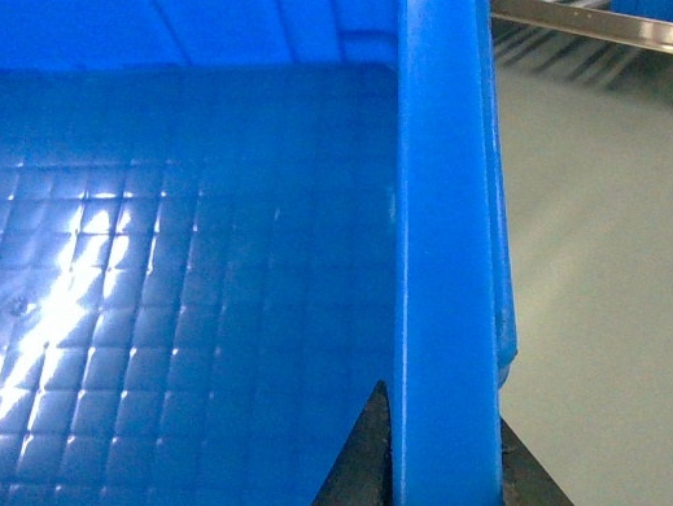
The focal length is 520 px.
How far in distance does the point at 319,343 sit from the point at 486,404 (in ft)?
0.570

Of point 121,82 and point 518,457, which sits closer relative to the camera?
point 518,457

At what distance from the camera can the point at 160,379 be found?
24.8 cm

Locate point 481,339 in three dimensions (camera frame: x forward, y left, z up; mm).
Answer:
(78, -22, -13)

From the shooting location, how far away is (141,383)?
0.815ft

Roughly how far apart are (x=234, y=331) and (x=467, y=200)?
7.26 inches

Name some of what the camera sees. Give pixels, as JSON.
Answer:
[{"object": "metal roller rack", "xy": [601, 22]}]

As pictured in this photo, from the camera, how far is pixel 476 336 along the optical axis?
0.258ft

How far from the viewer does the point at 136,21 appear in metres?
0.292

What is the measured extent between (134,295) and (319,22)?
172 mm

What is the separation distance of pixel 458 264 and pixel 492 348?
1.5cm

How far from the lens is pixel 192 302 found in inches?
10.30

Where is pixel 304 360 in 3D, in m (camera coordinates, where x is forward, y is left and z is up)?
(0.241, 0.015, -0.050)

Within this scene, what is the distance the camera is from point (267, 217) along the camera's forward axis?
275 millimetres

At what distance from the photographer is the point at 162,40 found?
30.4 cm

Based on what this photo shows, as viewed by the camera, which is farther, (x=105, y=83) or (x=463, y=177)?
(x=105, y=83)

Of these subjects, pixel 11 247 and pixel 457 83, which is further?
pixel 11 247

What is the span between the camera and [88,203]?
0.295 m
